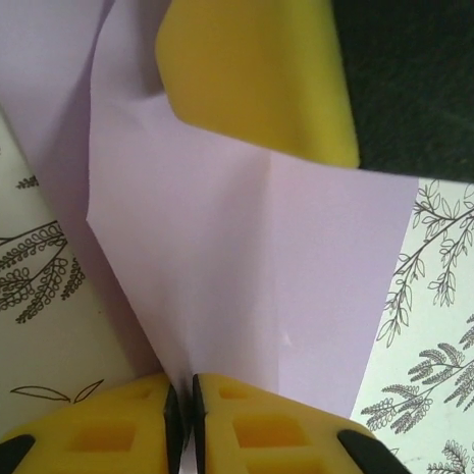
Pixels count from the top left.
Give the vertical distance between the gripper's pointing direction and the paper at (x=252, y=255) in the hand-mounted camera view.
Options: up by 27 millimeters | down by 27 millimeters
up by 27 millimeters
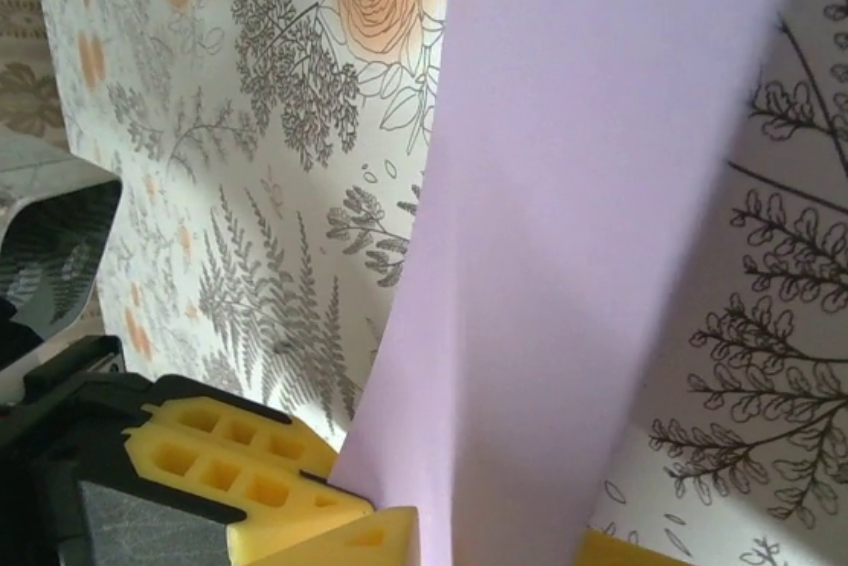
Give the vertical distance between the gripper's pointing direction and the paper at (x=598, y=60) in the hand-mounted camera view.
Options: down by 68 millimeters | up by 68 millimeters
up by 68 millimeters
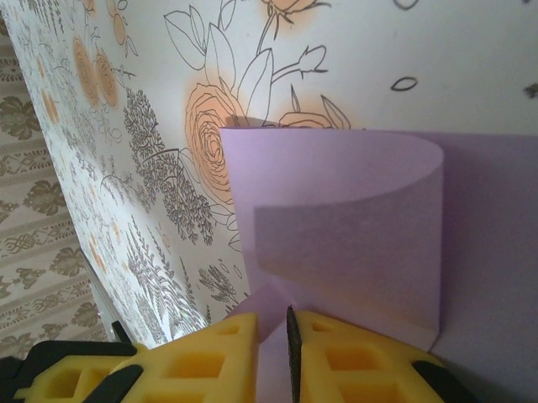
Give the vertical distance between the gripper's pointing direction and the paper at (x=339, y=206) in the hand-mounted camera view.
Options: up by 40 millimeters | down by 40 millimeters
up by 40 millimeters
